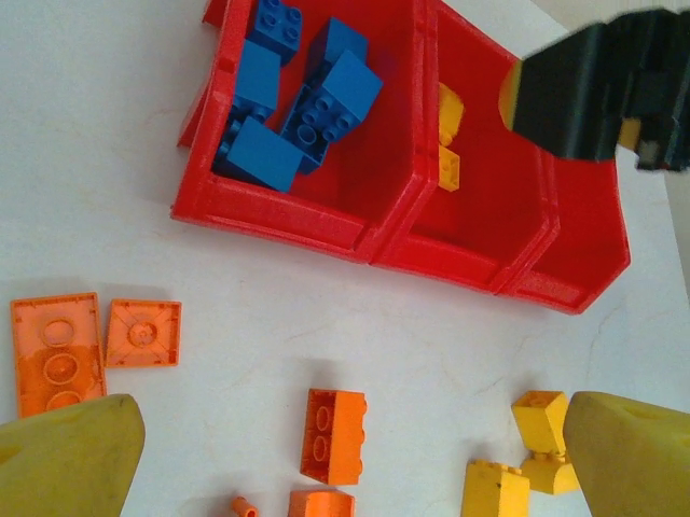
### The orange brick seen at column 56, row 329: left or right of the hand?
Easy: left.

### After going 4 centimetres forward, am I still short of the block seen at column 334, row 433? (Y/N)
Y.

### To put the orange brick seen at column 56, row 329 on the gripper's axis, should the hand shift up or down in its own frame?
Shift down.

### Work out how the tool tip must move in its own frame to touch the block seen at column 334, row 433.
Go 8 millimetres to the left, 110 millimetres down and 94 millimetres forward.

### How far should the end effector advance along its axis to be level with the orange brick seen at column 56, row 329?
Approx. 85 millimetres.

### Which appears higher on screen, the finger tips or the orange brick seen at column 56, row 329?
The orange brick seen at column 56, row 329 is higher in the picture.

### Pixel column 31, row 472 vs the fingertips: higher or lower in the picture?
Pixel column 31, row 472 is lower in the picture.

